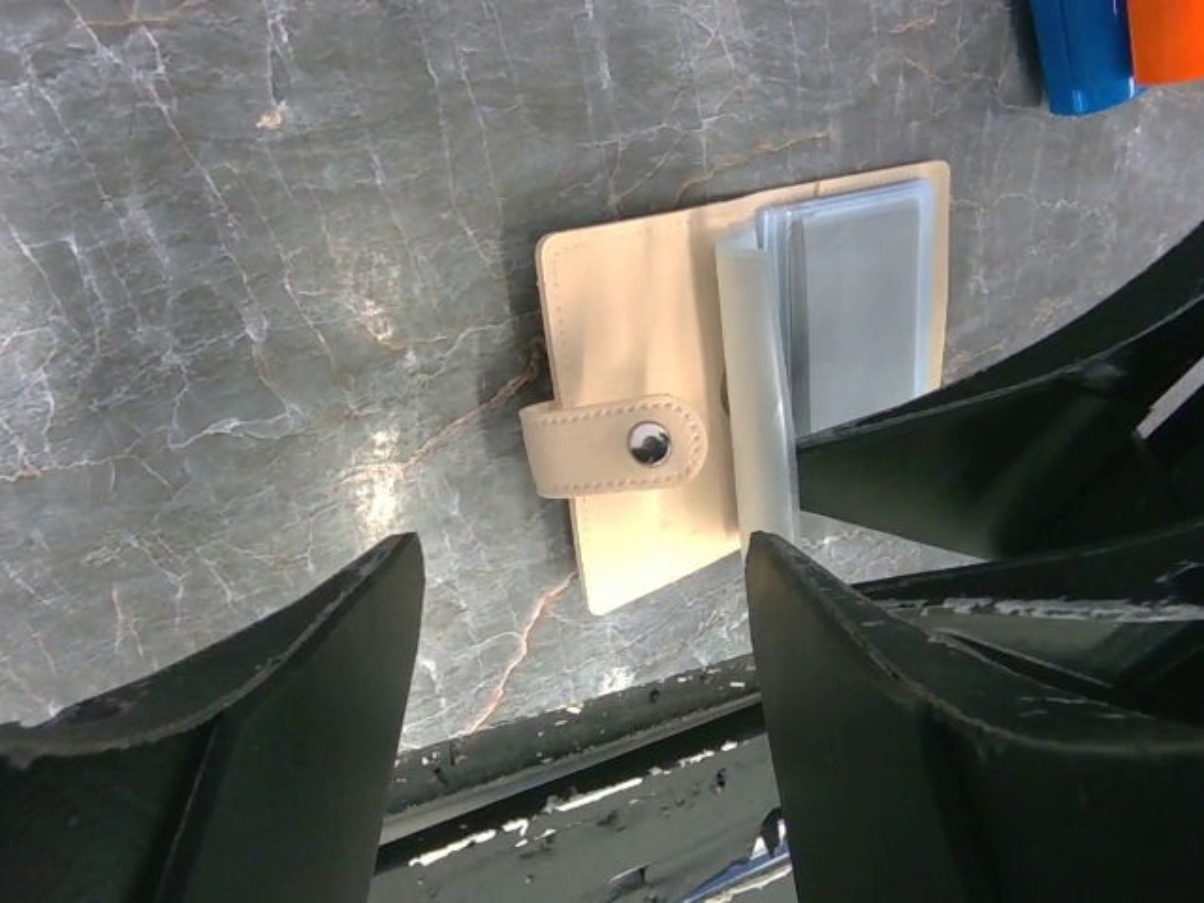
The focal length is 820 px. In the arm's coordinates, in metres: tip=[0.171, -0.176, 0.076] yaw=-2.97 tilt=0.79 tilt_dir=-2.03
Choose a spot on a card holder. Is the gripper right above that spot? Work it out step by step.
Card holder: at (629, 437)
Going straight down, the gripper lands at: (444, 465)
Error right in the image ≈ 0.032 m
Error up in the image ≈ 0.011 m
Image right, in the arm's axes = (cos(yaw), sin(yaw)) = (cos(-2.97), sin(-2.97)) = (-0.985, -0.171)
Image up, in the arm's axes = (-sin(yaw), cos(yaw)) = (0.171, -0.985)
Move = error right × image right + error up × image up = 0.032 × (-0.985, -0.171) + 0.011 × (0.171, -0.985) = (-0.030, -0.016) m
Target = tip + move = (0.171, -0.176) + (-0.030, -0.016) = (0.141, -0.192) m
Distance to move = √((-0.030)² + (-0.016)²) = 0.034 m
Lined up (within 0.02 m)? 0.034 ≥ 0.02, so no
